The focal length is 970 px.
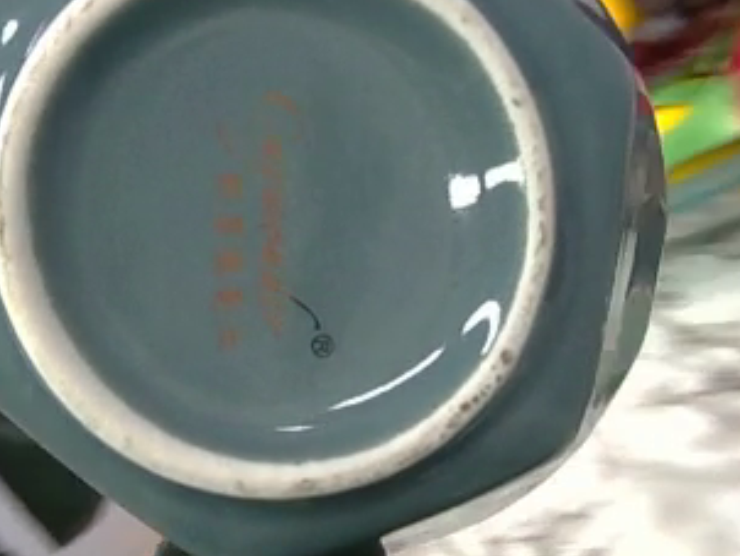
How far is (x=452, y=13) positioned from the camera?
8.6 centimetres

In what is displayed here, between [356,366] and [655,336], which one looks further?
[655,336]

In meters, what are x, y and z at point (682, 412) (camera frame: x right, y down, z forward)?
(0.169, 0.074, 0.523)

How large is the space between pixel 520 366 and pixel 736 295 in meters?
0.47

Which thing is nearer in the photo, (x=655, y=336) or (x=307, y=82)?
(x=307, y=82)

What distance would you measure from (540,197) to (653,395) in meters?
0.48

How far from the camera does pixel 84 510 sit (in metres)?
0.37

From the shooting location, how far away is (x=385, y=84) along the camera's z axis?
0.09 m

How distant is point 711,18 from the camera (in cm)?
52.9

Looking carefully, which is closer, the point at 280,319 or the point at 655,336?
the point at 280,319

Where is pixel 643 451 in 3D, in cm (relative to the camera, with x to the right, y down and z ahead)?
(15.2, 9.8, 53.7)

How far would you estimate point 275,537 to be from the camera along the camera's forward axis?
0.297ft

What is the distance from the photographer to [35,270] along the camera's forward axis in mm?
89

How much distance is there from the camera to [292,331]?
0.298 ft

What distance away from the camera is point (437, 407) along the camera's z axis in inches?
3.42

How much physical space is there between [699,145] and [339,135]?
42.6cm

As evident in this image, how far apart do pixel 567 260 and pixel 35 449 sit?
0.33 meters

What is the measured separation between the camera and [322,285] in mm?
91

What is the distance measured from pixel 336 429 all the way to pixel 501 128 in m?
0.03

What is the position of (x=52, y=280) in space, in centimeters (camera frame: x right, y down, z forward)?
(-3.0, 0.0, 8.9)
